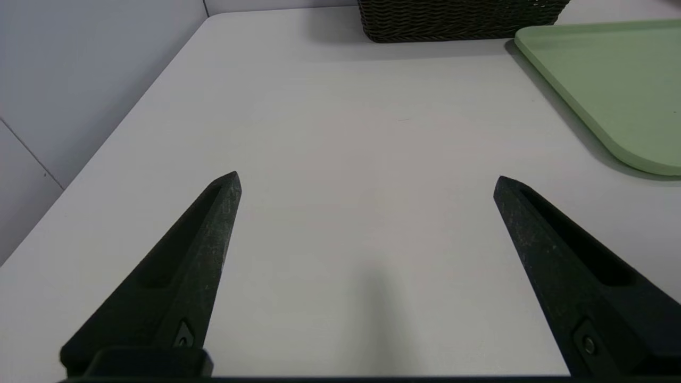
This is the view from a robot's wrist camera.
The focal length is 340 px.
At what distance from the camera does the spot at (x=218, y=255) appear? approximately 101mm
Farther one, the spot at (x=642, y=254) or the spot at (x=483, y=162)? the spot at (x=483, y=162)
How much extra depth does the spot at (x=232, y=135) have over the spot at (x=565, y=347)? approximately 226mm
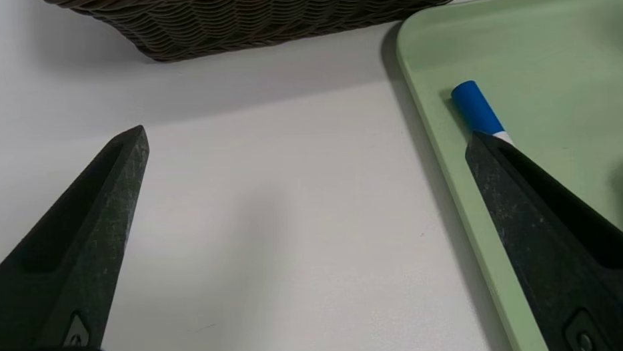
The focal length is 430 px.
At what distance from the camera does the spot at (x=257, y=5) appear? approximately 240mm
Farther one, the spot at (x=85, y=183) or the spot at (x=13, y=310)? the spot at (x=85, y=183)
How much extra depth does the spot at (x=614, y=98) have over the spot at (x=371, y=291)? approximately 53mm
